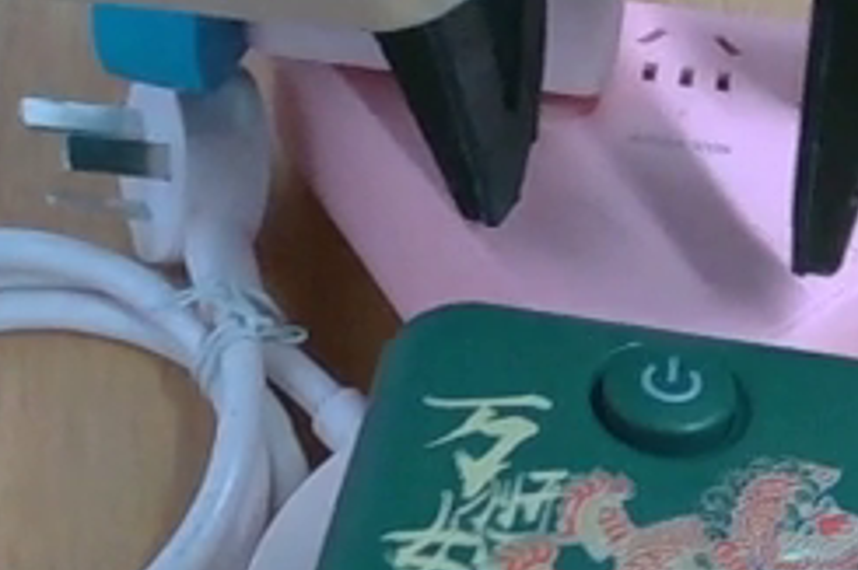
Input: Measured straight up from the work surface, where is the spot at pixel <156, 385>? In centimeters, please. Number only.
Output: 0.0
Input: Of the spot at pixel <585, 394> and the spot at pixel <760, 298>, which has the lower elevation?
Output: spot at pixel <760, 298>
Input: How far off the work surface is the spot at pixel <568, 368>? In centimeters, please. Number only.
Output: 10.0
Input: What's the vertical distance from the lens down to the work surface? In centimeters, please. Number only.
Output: 21.3
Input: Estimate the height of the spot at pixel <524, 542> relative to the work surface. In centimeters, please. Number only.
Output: 10.6
